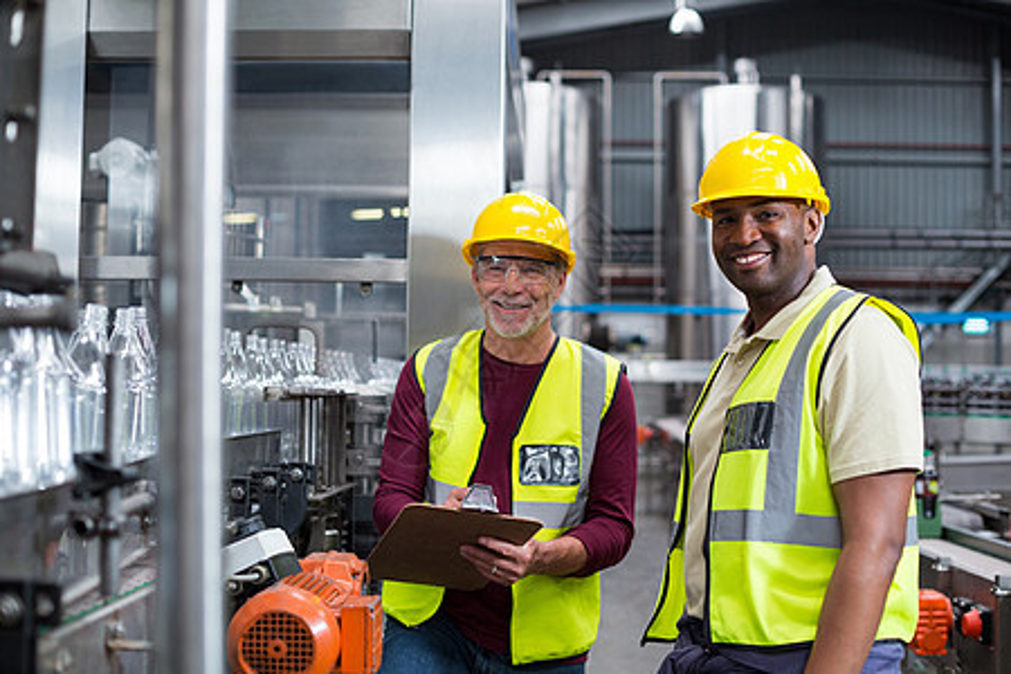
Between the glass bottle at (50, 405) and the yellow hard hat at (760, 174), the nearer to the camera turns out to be the glass bottle.
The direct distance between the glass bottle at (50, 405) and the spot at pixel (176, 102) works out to 0.7 m.
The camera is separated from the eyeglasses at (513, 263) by 3.0 m.
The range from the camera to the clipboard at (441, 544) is 2.6 m.
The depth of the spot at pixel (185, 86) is 1.6 m.
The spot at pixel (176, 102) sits 1.6 m from the camera.
